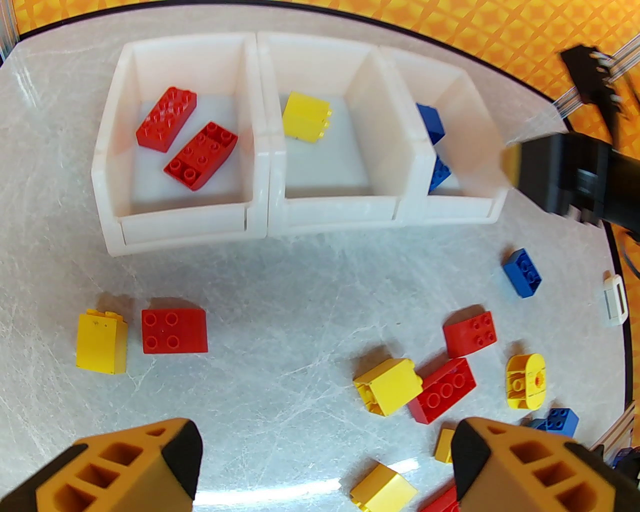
**Question:** Which way should the camera pan to bring the yellow lego at column 101, row 351 to the middle of the frame: right or left?
**Answer:** left

**Question:** Would cropping away the right half of the photo leave the red lego at column 212, row 146 in it?
**Answer:** yes

**Question:** If the image is cropped to the columns between its left edge and the red lego at column 212, row 146's center, is the yellow lego at column 101, row 351's center inside the crop?
**Answer:** yes

**Question:** To tow the red plastic brick at column 158, row 130 toward the nearer side edge of the picture, do you pull it left?
**Answer:** yes

**Question:** Nudging the red plastic brick at column 158, row 130 sideways with fingers on its left side in the camera's view: away from the gripper or toward the gripper?
**Answer:** toward the gripper

